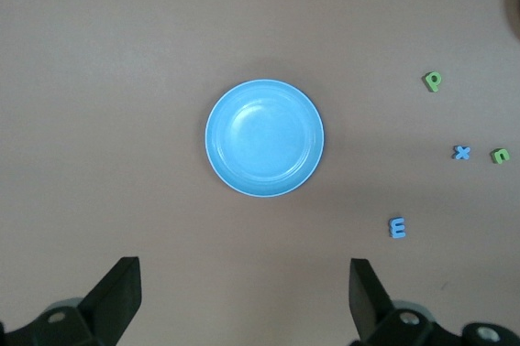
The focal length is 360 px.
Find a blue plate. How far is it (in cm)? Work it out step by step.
Position in the image: (265, 138)
Edges: (204, 138), (324, 138)
Span in pixels = 324 - 204 = 120 px
Physical span ≈ 20.1 cm
Depth = focal length · physical span / span in pixels = 360 · 20.1 / 120 = 60.3 cm
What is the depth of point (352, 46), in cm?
60.7
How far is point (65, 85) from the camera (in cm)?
60.2
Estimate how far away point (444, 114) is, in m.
0.627
